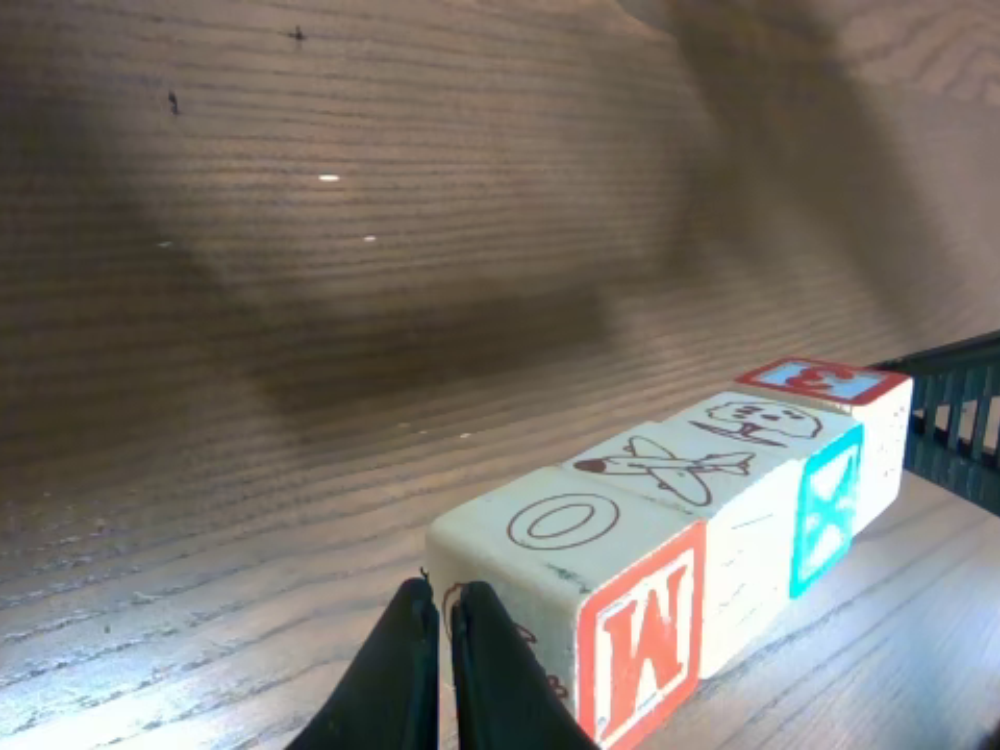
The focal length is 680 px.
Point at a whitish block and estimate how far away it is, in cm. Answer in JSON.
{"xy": [590, 555], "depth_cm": 9.5}
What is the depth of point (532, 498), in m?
0.109
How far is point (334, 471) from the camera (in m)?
0.164
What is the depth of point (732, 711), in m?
0.251
